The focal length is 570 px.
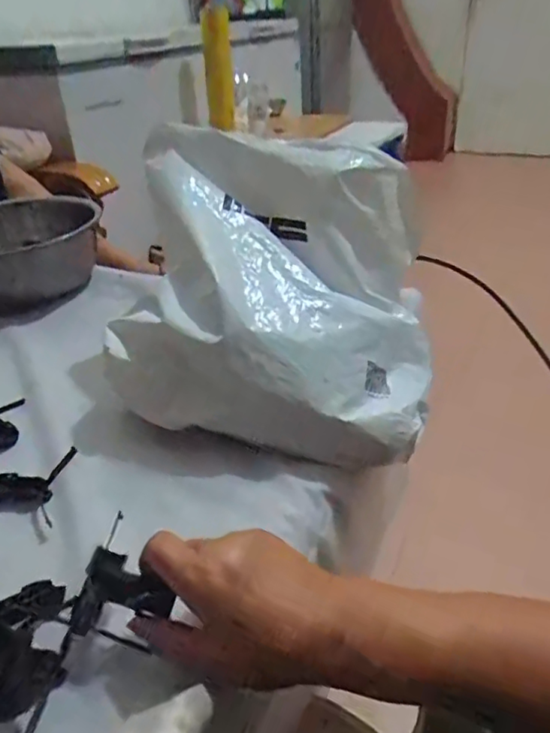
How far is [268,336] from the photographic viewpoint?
1.450 feet

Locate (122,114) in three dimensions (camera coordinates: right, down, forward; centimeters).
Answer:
(-46.0, -76.2, 171.3)

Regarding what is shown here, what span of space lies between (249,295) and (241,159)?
0.18 meters

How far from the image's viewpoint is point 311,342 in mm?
452

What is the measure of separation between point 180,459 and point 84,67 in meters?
1.61

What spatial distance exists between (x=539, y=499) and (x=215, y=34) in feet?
5.94

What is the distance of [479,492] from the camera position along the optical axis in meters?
0.66

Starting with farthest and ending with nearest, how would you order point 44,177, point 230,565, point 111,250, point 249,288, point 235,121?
point 235,121 → point 44,177 → point 111,250 → point 249,288 → point 230,565

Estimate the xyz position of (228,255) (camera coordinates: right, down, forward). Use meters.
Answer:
(-0.039, -0.093, 0.477)

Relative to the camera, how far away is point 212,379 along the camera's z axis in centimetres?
45.1

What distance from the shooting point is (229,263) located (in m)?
0.47

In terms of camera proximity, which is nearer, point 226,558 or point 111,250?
point 226,558

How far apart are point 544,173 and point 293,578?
42.2 centimetres

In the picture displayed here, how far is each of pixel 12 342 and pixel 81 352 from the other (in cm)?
8.9

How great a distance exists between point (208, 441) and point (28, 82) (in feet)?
4.52

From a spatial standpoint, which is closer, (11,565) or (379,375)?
(11,565)

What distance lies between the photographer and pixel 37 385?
0.57 metres

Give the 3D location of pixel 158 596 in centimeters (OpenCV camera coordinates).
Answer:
(-6.6, 13.1, 32.3)

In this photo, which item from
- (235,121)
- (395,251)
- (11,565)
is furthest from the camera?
(235,121)

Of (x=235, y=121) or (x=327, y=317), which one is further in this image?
(x=235, y=121)

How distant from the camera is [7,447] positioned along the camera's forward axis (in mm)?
487

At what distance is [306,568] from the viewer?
314mm

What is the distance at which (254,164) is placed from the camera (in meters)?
0.55
